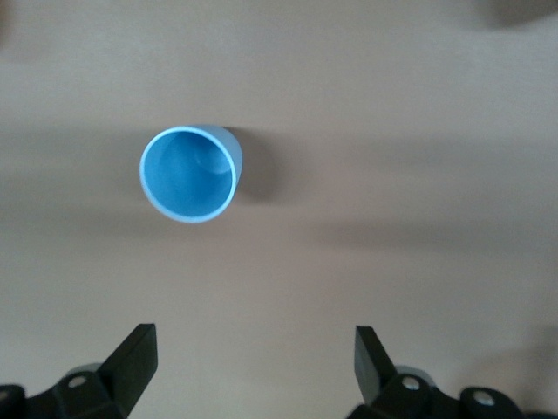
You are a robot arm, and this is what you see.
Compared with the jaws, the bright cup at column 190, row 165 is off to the left.
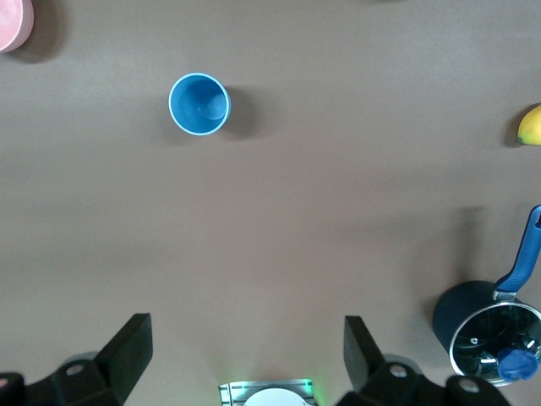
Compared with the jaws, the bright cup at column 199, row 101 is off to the left.
